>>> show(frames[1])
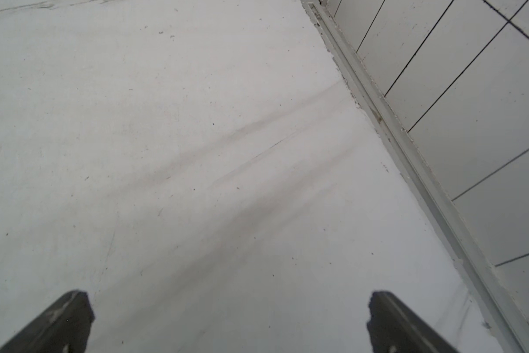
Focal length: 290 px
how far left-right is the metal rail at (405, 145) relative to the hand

7.0 inches right

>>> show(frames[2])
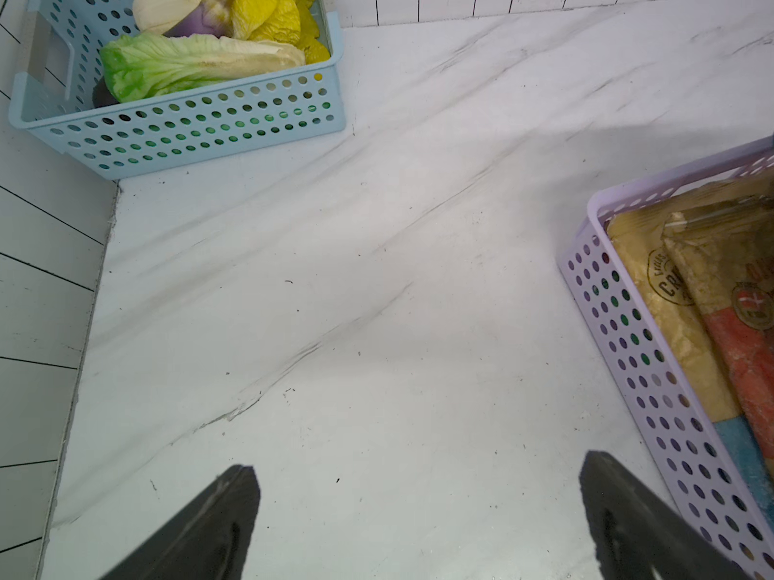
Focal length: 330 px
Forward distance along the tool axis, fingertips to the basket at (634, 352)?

5.3 inches

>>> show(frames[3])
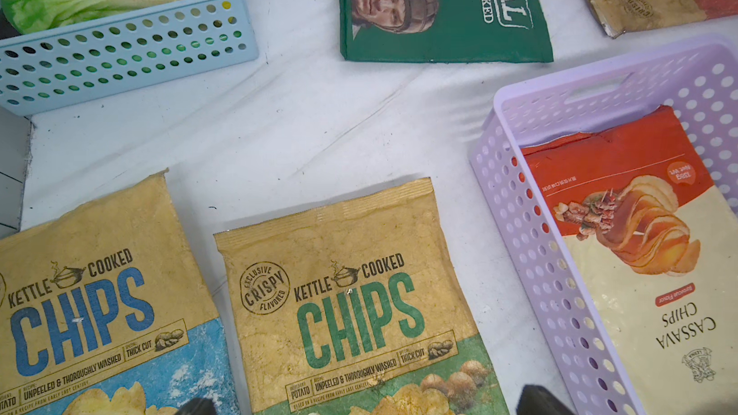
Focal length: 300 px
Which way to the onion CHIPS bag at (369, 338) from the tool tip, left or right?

Right

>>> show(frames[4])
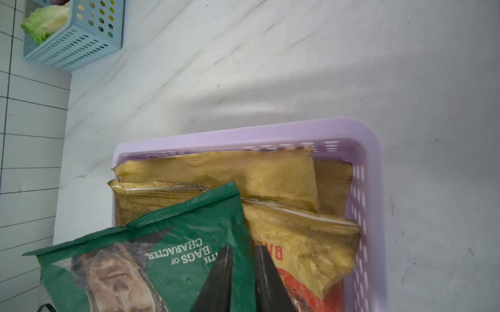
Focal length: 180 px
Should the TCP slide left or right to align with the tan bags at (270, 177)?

Right

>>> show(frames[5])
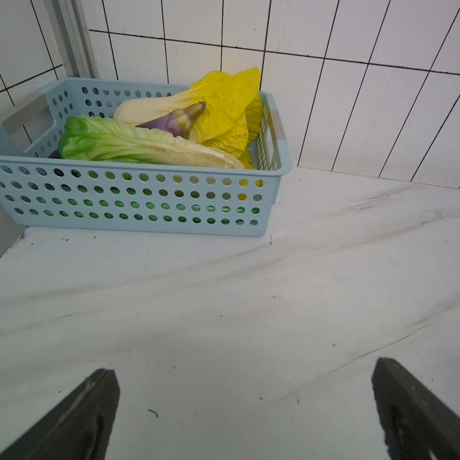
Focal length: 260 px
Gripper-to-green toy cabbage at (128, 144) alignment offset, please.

3.5 inches left, then 1.9 inches up

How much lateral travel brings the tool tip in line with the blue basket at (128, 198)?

3.7 inches left

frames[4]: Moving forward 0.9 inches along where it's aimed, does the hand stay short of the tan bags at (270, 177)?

Yep

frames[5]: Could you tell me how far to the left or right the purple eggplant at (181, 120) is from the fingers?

2.1 inches left

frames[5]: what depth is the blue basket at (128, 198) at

9.7 inches

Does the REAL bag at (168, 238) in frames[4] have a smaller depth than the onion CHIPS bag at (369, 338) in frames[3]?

Yep

